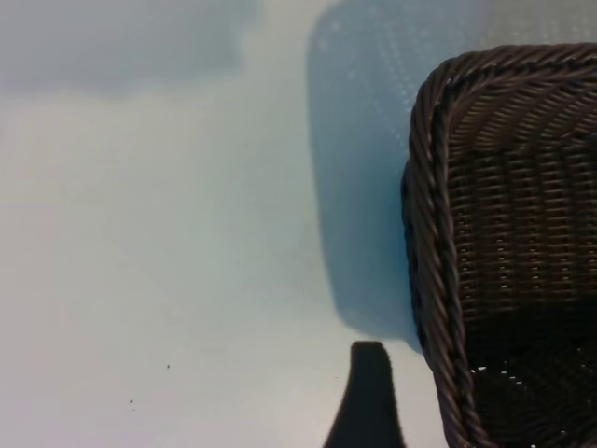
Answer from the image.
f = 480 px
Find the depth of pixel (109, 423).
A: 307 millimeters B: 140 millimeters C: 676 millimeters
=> A
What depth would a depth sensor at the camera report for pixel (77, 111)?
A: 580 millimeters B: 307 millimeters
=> B
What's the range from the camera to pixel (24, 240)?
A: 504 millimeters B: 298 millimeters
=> B
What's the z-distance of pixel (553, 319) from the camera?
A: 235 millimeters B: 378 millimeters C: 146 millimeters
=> B
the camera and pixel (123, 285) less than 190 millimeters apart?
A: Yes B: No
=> B
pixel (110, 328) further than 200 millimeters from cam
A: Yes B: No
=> A
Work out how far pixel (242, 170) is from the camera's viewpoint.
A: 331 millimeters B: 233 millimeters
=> A
